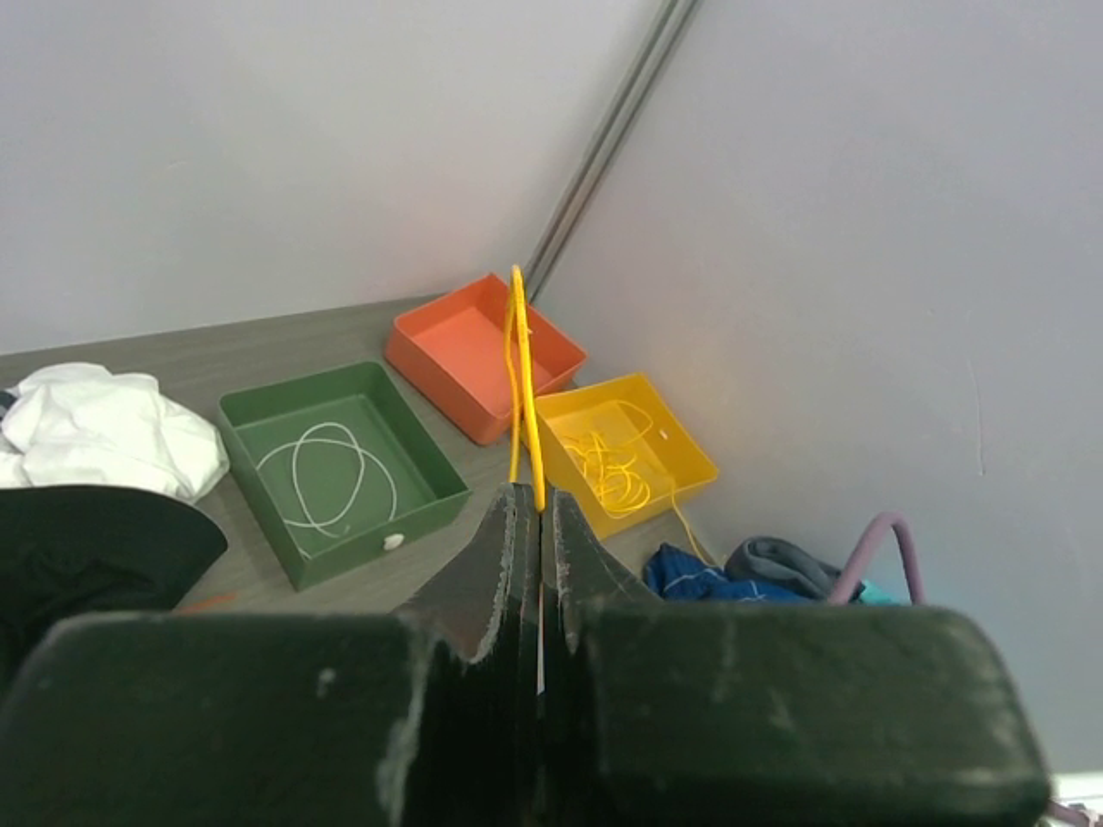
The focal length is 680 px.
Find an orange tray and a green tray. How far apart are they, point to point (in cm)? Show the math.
Orange tray: pixel (469, 335), depth ≈ 94.2 cm
Green tray: pixel (266, 421), depth ≈ 71.1 cm
Gap in the image plane ≈ 22.1 cm
Depth gap = 94.2 - 71.1 = 23.1 cm
Distance = sqrt(gap in the image plane^2 + depth gap^2) = sqrt(22.1^2 + 23.1^2) = 32.0 cm
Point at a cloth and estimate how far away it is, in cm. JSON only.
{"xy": [81, 422], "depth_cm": 56.4}
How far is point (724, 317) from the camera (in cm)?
84.4
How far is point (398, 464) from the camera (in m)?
0.752
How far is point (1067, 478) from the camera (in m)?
0.623
